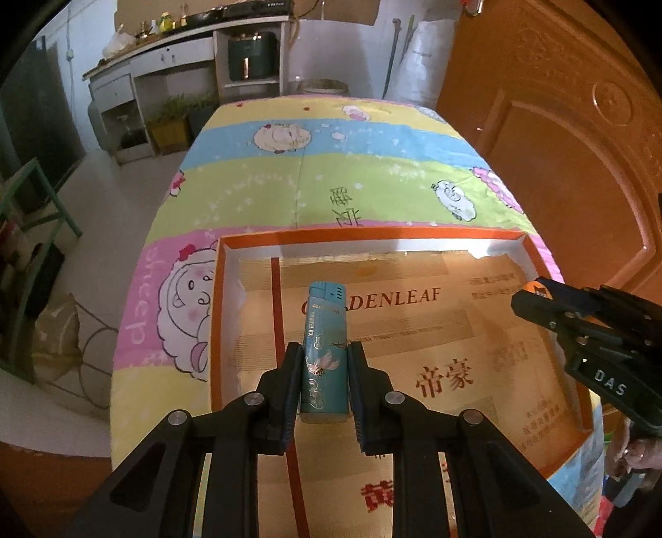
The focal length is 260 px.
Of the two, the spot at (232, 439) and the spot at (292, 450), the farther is the spot at (292, 450).
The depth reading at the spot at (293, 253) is 0.20m.
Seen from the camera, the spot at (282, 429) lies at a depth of 0.07m.
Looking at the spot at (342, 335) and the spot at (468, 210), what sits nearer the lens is the spot at (342, 335).
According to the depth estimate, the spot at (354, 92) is 1.40m from the camera.
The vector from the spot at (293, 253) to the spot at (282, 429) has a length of 0.15m.
